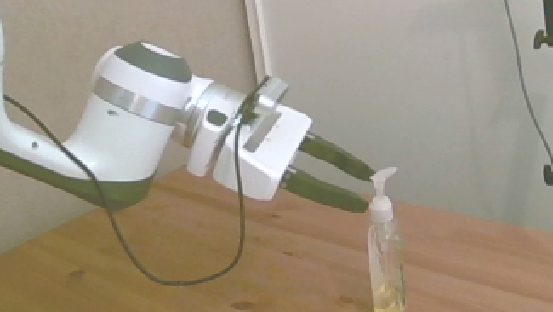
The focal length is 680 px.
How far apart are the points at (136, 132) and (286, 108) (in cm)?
24.2
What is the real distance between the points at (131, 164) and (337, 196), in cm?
22.7
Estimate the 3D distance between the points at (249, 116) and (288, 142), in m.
0.06
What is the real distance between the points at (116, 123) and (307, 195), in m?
0.22
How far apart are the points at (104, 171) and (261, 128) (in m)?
0.20
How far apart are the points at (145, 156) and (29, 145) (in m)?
0.12
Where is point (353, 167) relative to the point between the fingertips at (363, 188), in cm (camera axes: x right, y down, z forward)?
-0.9, -1.9, 3.9
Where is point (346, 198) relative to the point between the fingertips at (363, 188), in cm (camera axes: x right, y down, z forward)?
-2.3, 0.4, -4.7
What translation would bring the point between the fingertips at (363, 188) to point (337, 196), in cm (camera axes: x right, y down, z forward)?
-3.3, 0.2, -4.7
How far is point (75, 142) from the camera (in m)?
0.71
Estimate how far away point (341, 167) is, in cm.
84.6
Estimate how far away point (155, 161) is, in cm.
72.9
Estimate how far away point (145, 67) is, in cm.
69.8
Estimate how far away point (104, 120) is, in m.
0.70
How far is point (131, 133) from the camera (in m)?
0.70
